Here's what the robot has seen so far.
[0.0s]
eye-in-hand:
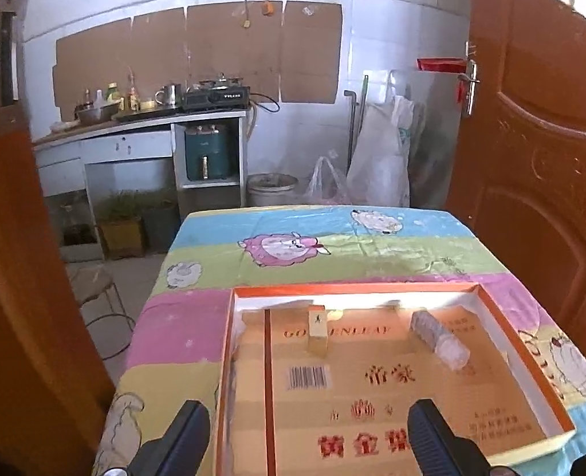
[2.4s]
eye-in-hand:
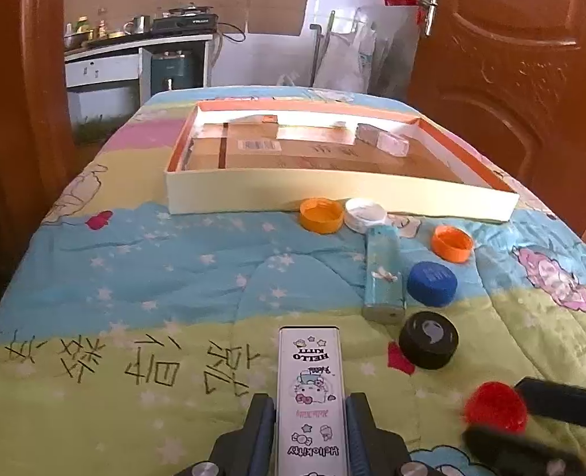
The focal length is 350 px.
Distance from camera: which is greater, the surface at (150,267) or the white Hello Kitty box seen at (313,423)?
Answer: Between the surface at (150,267) and the white Hello Kitty box seen at (313,423), the one lying at greater depth is the surface at (150,267).
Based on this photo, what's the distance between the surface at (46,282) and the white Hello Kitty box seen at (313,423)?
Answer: The distance separating the surface at (46,282) and the white Hello Kitty box seen at (313,423) is roughly 179 mm.
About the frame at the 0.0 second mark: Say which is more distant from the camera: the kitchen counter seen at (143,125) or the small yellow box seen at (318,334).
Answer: Depth comparison of the kitchen counter seen at (143,125) and the small yellow box seen at (318,334): the farther is the kitchen counter.
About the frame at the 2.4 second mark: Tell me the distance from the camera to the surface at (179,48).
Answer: The range from the camera to the surface at (179,48) is 1556 mm.
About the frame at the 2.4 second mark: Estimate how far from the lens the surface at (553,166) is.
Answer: The surface at (553,166) is at a depth of 591 mm.
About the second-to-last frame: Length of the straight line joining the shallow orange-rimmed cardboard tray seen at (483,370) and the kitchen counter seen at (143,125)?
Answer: distance from the shallow orange-rimmed cardboard tray seen at (483,370) to the kitchen counter seen at (143,125) is roughly 1634 mm
